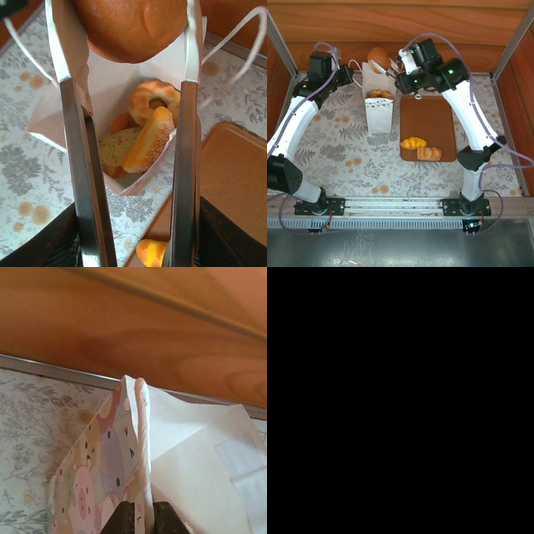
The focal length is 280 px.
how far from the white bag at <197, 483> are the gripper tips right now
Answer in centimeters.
20.2
